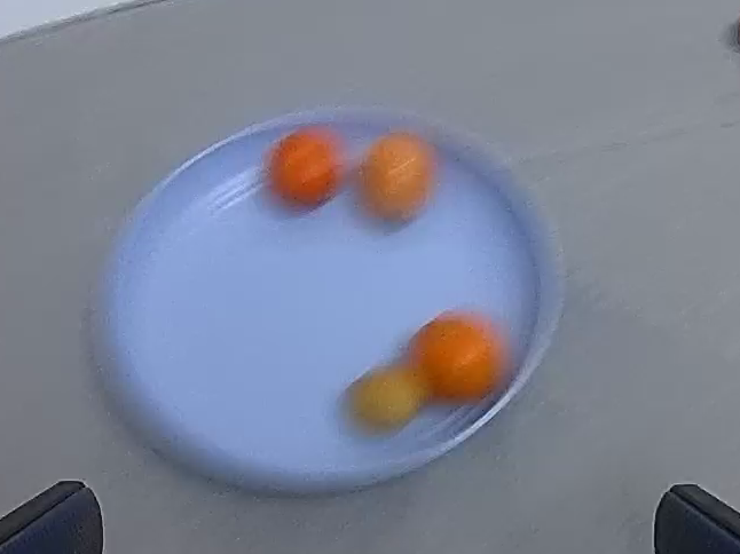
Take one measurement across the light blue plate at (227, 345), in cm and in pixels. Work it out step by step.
True size ≈ 20.1 cm
Opposite edges: (101, 296), (552, 310)
Size in the image = √((552 − 101)² + (310 − 296)²) = 451 px
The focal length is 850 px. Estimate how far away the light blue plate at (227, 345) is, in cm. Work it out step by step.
Depth = focal length × true size ÷ size in the image = 850 × 20.1 ÷ 451 = 37.9 cm
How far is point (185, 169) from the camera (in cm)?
41.3
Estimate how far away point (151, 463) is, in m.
0.35
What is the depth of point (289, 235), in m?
0.41
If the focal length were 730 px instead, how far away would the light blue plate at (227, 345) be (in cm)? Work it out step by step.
Depth = focal length × true size ÷ size in the image = 730 × 20.1 ÷ 451 = 32.5 cm
